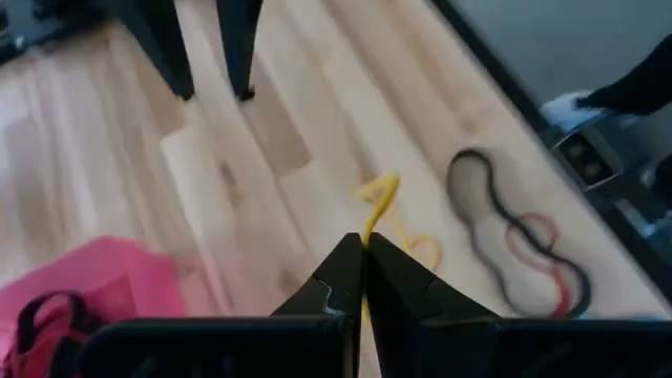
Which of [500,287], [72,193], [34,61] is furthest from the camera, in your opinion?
[34,61]

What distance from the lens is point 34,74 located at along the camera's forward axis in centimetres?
40.9

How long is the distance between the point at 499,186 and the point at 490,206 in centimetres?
2.0

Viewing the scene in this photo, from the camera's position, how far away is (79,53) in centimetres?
40.9

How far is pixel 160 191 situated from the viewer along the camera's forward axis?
33.9 cm

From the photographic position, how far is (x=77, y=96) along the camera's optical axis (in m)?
0.390

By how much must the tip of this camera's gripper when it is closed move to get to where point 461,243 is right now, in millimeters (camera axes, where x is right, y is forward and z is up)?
(94, 176, -24)

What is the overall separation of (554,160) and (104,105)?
1.529 ft

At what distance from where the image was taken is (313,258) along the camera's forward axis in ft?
0.982

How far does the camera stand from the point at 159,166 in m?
0.347

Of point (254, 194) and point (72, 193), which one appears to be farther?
point (72, 193)

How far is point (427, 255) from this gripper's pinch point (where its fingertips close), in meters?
0.192

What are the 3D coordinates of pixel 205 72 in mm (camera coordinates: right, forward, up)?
(-147, 373, 131)

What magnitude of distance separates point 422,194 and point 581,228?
0.425 ft

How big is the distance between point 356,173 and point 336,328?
11.12 inches

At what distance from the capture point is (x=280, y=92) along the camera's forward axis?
0.352m

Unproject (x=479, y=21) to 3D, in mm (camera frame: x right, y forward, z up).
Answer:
(144, 344, 174)

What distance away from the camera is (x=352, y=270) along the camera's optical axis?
3.07 inches

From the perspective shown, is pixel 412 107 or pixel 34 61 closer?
pixel 412 107

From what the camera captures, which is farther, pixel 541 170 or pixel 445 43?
pixel 445 43

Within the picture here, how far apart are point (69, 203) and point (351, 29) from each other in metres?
0.347

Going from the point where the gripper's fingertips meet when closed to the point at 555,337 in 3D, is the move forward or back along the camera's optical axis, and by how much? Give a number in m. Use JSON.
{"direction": "back", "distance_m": 0.074}

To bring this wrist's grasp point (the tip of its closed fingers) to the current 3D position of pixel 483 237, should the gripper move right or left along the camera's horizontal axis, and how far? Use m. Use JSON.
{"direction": "right", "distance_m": 0.112}

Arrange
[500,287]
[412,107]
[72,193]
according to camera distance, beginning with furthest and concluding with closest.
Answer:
[72,193]
[412,107]
[500,287]

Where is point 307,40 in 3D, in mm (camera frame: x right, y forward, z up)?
(-34, 366, 164)

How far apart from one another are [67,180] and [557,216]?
47.8 centimetres

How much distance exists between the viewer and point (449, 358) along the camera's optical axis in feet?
0.157
